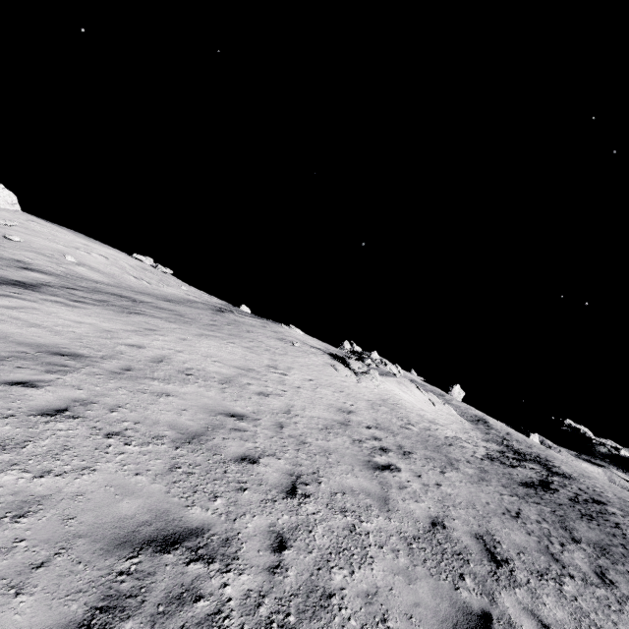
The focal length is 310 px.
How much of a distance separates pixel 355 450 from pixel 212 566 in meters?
5.78

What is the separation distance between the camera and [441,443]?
45.2ft

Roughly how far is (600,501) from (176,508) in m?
18.9

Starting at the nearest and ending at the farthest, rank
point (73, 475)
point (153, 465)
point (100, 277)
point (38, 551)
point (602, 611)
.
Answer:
1. point (38, 551)
2. point (73, 475)
3. point (153, 465)
4. point (602, 611)
5. point (100, 277)

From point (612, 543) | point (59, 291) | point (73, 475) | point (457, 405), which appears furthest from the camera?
point (457, 405)

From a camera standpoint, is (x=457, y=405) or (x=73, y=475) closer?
(x=73, y=475)

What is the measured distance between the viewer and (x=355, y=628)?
3416 millimetres

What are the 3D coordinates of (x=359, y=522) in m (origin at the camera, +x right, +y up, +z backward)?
(0.77, -3.58, -5.42)

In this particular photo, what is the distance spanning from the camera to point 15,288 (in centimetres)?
1047

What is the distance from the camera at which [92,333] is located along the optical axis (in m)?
9.27

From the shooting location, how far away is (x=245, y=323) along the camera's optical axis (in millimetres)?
20047

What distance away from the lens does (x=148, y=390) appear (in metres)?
7.18

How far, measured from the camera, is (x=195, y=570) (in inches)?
132

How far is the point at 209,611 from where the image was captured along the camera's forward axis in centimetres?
301

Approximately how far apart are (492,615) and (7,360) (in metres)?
9.27

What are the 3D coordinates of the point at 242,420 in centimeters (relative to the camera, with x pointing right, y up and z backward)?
(-177, -259, -771)

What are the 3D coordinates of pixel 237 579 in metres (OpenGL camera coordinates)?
(-0.85, -2.91, -3.45)

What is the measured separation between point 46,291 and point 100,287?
4.18 m

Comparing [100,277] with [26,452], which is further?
[100,277]

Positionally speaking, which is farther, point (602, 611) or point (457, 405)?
point (457, 405)

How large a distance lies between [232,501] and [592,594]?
716 centimetres

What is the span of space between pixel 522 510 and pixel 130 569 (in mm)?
10536

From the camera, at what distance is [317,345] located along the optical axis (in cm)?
2486
